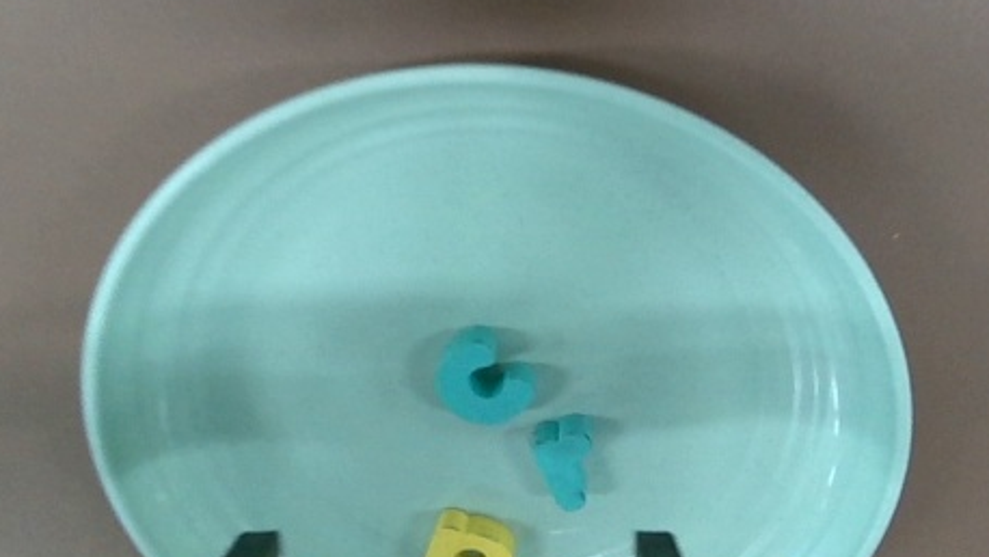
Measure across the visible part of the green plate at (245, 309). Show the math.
Real size ≈ 19.3 cm
Opposite edges: (83, 342), (907, 452)
Size in the image = √((907 − 83)² + (452 − 342)²) = 831 px
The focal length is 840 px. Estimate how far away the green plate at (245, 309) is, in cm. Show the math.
Distance from the camera = focal length × real size / size in the image = 840 × 19.3 / 831 = 19.5 cm
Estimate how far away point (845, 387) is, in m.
0.200
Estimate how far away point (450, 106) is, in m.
0.175
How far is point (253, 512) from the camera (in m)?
0.230
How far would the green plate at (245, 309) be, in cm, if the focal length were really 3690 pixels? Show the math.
Distance from the camera = focal length × real size / size in the image = 3690 × 19.3 / 831 = 85.7 cm
